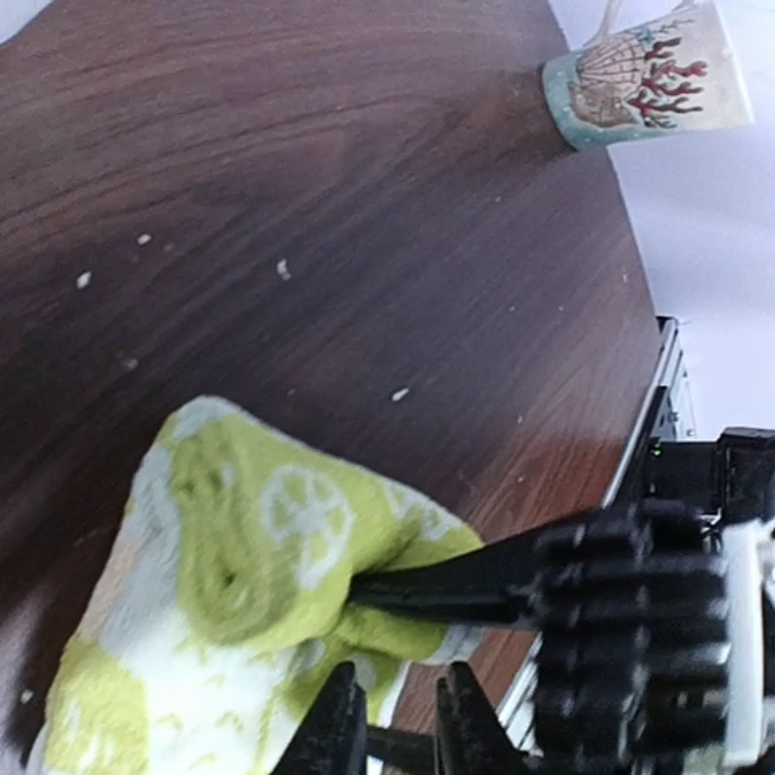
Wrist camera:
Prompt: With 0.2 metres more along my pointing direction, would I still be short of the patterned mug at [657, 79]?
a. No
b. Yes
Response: b

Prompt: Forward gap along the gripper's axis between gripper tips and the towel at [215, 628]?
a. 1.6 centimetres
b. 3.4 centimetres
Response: a

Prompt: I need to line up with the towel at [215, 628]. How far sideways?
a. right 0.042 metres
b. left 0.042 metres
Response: b

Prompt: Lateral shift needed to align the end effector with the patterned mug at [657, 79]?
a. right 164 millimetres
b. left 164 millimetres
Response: a

